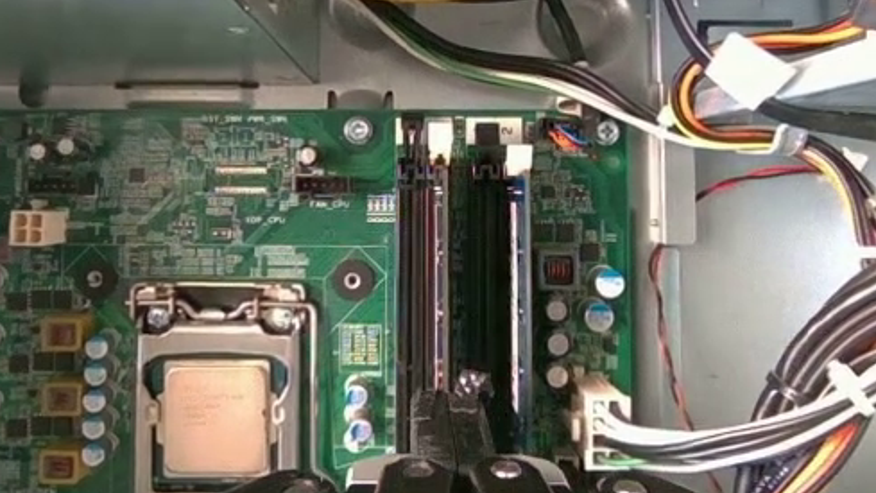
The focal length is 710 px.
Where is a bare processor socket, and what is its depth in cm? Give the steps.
Pixel: (214, 406)
Endpoints: (215, 359), (215, 477)
Size in the image = 477 - 359 = 118 px
Actual size ≈ 3.3 cm
Depth = focal length * actual size / size in the image = 710 * 3.3 / 118 = 19.9 cm
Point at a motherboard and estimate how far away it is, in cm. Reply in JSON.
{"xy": [210, 239], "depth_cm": 20.6}
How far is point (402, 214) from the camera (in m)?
0.199
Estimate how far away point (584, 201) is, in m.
0.207
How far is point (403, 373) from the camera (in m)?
0.194
